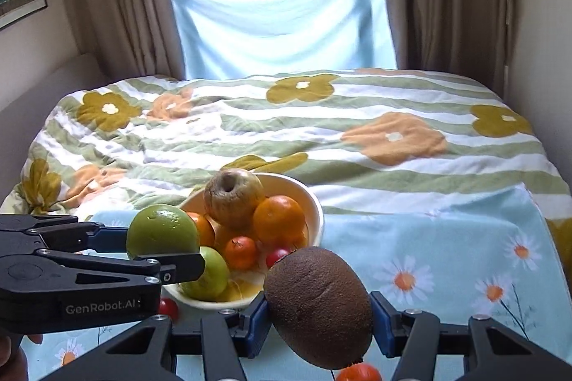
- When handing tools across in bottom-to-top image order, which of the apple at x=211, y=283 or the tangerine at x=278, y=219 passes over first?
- The apple
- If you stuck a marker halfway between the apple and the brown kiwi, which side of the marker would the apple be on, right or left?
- Left
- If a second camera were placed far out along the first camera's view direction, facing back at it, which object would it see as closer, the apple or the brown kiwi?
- The apple
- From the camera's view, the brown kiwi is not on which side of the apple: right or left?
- Left
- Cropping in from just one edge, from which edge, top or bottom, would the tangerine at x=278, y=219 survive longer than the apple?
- Bottom
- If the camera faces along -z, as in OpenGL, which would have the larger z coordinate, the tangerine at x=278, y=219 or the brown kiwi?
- The brown kiwi
